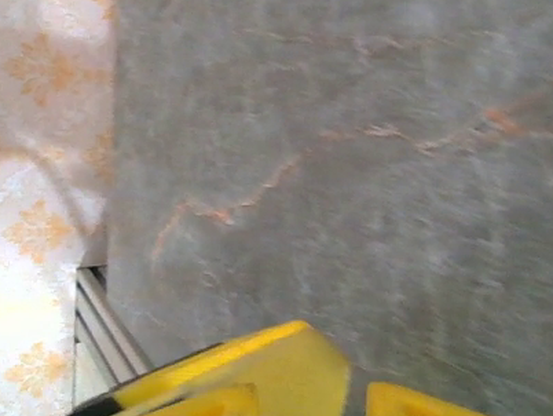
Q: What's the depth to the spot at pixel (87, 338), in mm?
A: 503
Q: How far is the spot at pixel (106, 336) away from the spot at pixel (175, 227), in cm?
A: 18
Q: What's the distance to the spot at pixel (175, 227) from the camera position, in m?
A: 0.32
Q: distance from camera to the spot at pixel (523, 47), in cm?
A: 13
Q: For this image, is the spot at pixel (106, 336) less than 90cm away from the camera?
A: Yes
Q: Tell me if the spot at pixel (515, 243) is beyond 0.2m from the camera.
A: No
